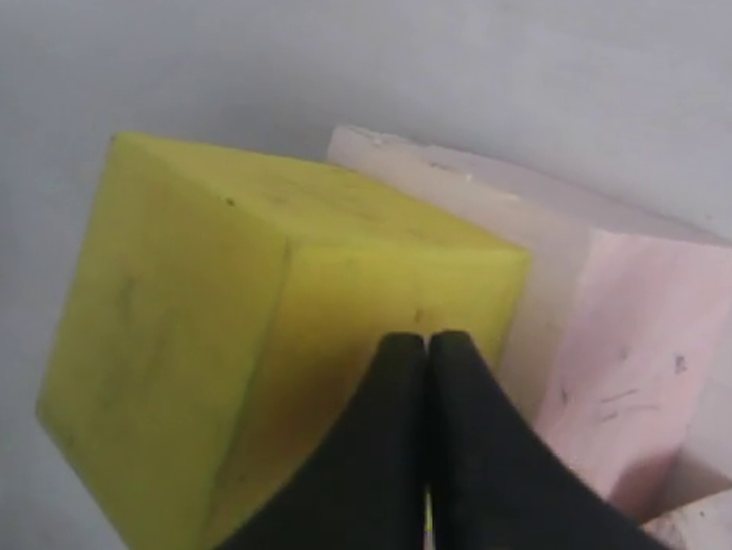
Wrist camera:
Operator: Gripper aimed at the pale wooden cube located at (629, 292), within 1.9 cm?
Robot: No.
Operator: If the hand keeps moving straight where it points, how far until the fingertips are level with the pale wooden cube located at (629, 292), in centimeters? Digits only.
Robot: 3.8
